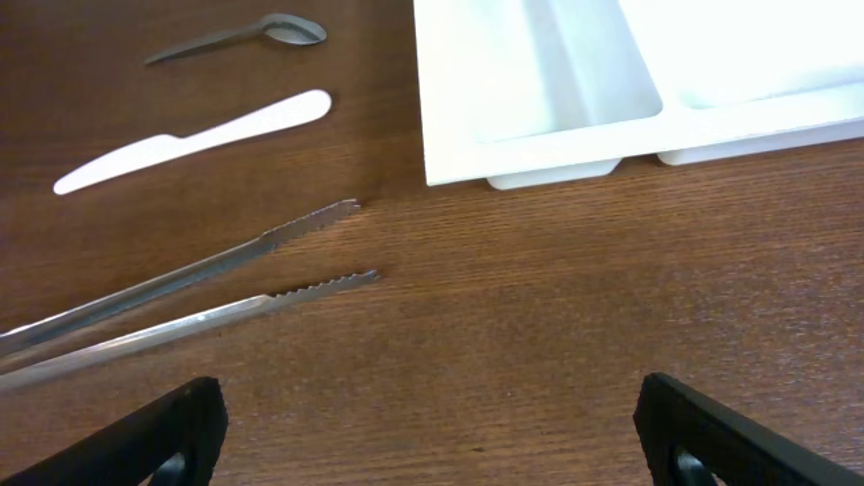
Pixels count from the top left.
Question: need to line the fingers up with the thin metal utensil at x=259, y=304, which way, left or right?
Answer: left

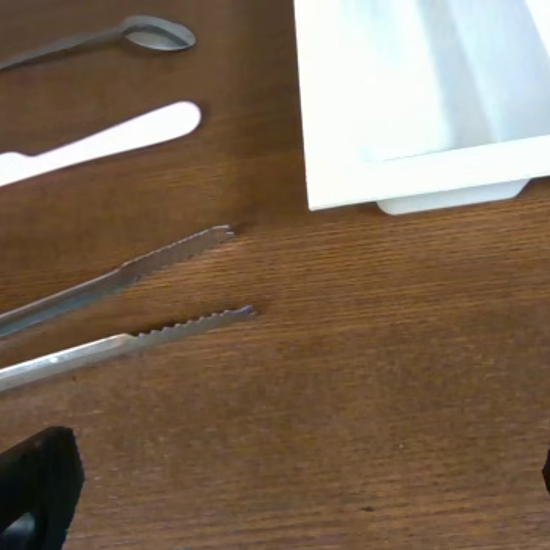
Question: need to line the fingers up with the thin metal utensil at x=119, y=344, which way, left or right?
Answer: left

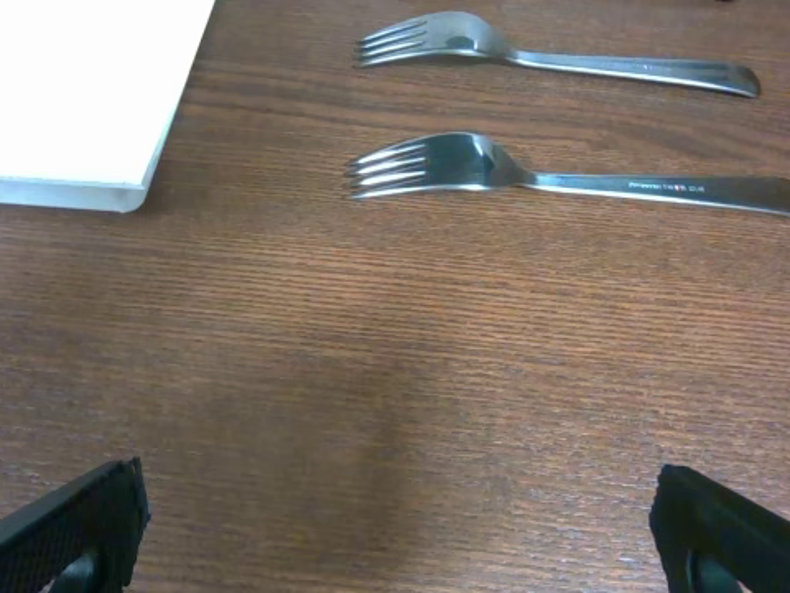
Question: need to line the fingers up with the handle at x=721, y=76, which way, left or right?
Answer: right

